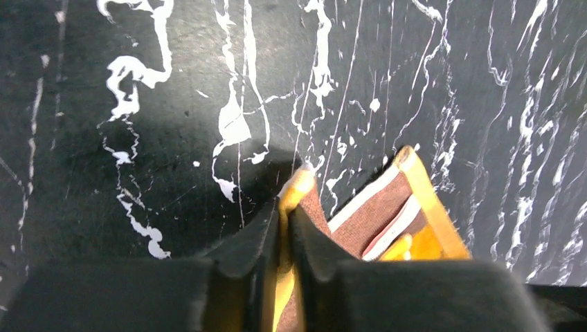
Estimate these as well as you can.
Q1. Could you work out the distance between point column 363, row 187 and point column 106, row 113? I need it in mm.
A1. about 136 millimeters

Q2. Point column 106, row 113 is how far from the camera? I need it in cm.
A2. about 10.7 centimeters

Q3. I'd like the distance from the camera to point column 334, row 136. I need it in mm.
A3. about 157 millimeters

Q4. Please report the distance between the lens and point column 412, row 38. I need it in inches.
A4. about 6.3 inches

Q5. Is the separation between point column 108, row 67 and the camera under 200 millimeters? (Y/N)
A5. Y

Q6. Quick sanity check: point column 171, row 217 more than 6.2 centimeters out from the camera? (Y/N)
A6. Y

